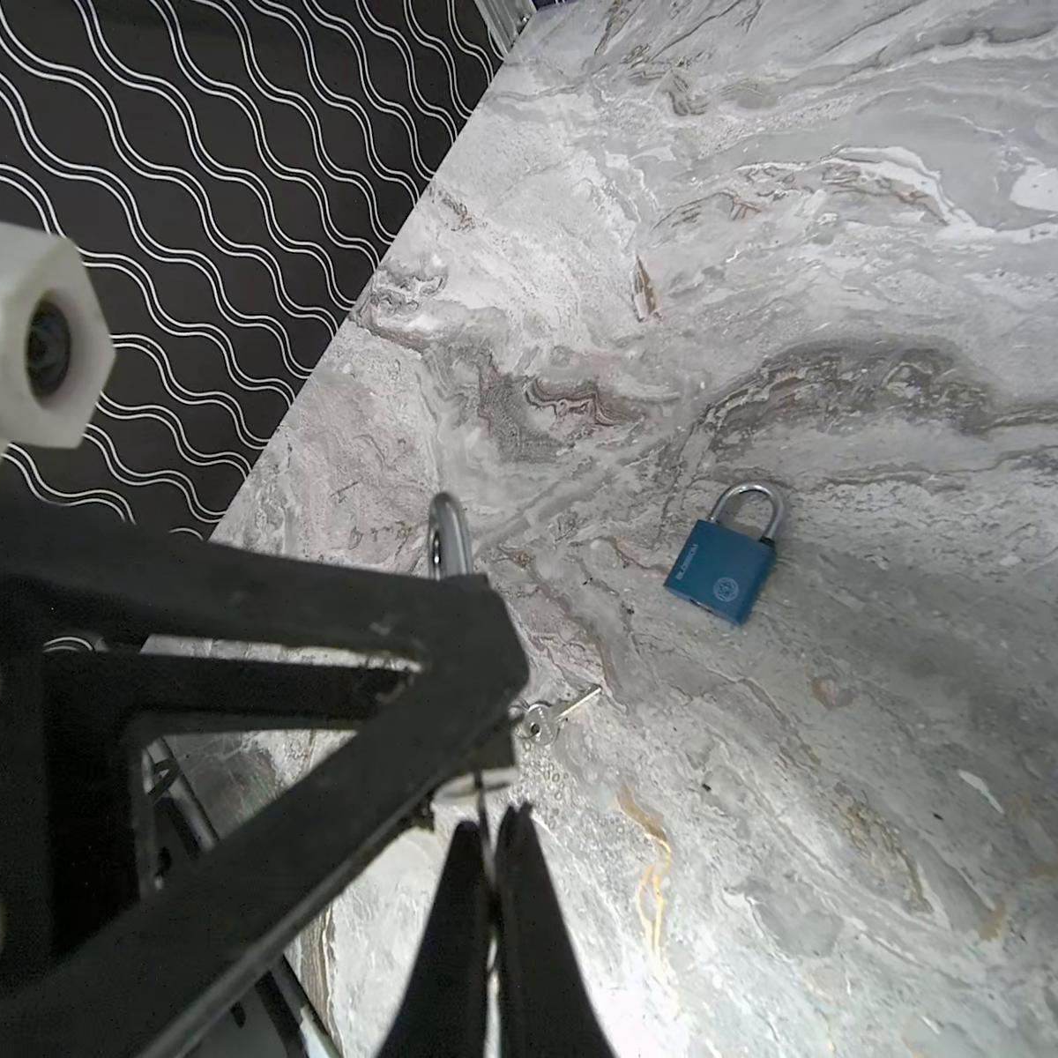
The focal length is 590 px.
If the robot turns its camera a little to the left, does the padlock @ <718, 575> move toward the middle of the view? no
After turning the image a quarter turn clockwise, would the padlock @ <718, 575> sit below or above the silver key @ <542, 721>? below
